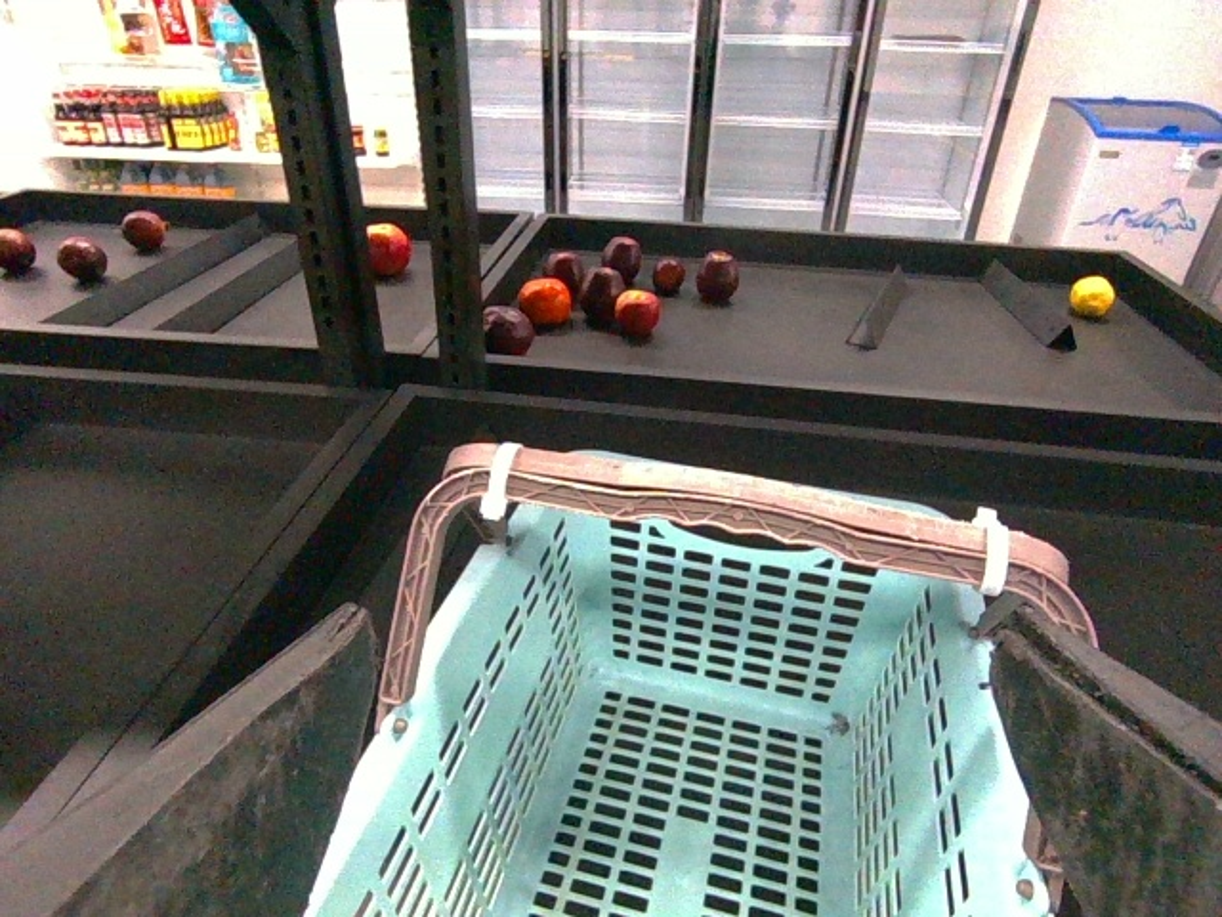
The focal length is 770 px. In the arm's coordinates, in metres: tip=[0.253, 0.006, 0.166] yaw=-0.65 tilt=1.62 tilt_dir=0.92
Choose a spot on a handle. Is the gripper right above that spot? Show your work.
Handle: at (745, 501)
Where the gripper would land: below the image
Gap right in the image ≈ 0.047 m
Gap up in the image ≈ 0.183 m
Image right, in the arm's axes = (cos(yaw), sin(yaw)) = (cos(-0.65), sin(-0.65)) = (0.796, -0.605)
Image up, in the arm's axes = (-sin(yaw), cos(yaw)) = (0.605, 0.796)
Move = gap right × image right + gap up × image up = 0.047 × (0.796, -0.605) + 0.183 × (0.605, 0.796) = (0.148, 0.117) m
New position = tip + move = (0.253, 0.006) + (0.148, 0.117) = (0.401, 0.123) m
Length of the move = √(0.148² + 0.117²) = 0.189 m
Lined up (within 0.02 m)? 0.189 ≥ 0.02, so no
